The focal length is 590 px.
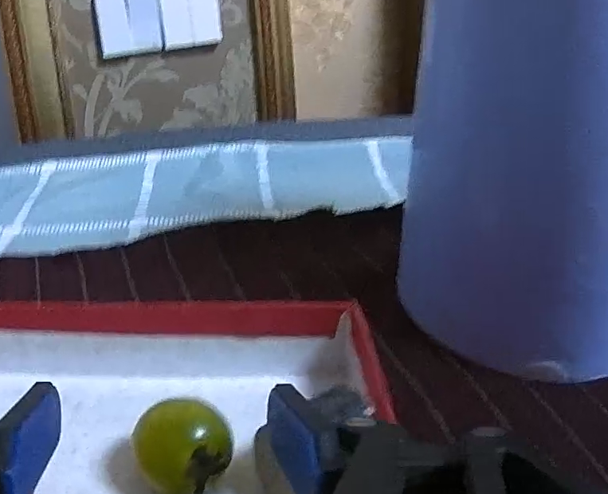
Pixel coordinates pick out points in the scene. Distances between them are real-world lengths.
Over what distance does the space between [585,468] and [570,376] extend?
5.3 centimetres

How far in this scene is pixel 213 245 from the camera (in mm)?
340

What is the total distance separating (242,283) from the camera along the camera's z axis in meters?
0.308

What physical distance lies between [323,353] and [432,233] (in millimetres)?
77

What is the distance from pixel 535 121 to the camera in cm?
21.4

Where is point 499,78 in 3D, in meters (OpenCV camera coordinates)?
(0.079, -0.064, 0.218)

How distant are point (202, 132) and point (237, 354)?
34.2 centimetres

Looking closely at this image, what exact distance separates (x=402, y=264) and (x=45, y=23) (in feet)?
2.029

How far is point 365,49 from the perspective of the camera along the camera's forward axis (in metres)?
0.975

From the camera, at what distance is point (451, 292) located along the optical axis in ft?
0.861

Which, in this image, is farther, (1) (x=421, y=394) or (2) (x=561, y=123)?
(1) (x=421, y=394)

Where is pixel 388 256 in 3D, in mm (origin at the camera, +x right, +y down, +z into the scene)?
(48, 5, 336)

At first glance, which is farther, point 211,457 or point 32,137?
point 32,137

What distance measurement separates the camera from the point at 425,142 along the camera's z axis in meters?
0.269

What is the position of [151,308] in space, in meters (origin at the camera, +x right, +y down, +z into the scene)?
(-0.061, 0.025, 0.232)

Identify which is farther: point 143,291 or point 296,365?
point 143,291

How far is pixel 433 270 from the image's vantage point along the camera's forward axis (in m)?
0.273

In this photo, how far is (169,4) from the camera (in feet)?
2.479

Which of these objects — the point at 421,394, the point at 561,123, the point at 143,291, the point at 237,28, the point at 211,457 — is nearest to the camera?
the point at 211,457

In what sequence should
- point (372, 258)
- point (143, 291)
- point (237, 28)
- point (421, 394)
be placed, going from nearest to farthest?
point (421, 394), point (143, 291), point (372, 258), point (237, 28)

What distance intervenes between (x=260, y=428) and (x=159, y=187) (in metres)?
0.276

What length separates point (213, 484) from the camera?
0.178 meters

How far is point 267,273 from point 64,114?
0.568m
